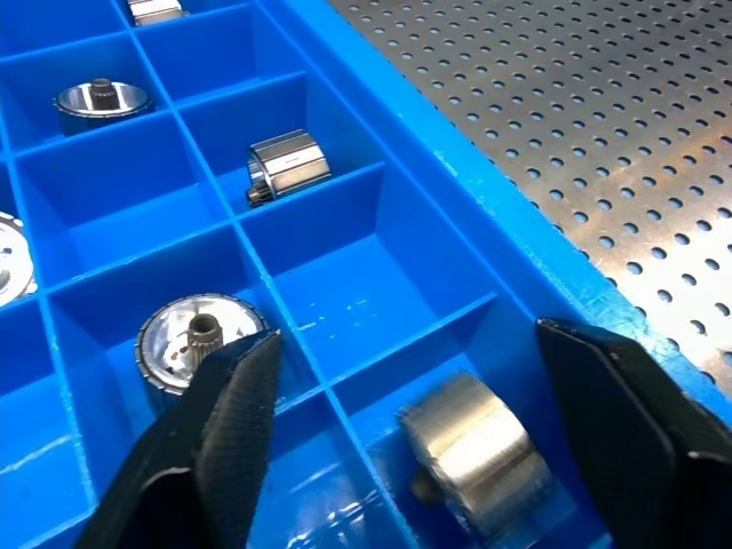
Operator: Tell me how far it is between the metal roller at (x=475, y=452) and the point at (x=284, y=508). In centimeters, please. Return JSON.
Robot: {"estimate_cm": 6}
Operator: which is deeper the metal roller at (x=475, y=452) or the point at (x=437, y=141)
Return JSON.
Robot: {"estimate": "point at (x=437, y=141)"}
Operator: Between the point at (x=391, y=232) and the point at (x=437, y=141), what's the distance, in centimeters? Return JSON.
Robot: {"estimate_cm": 4}
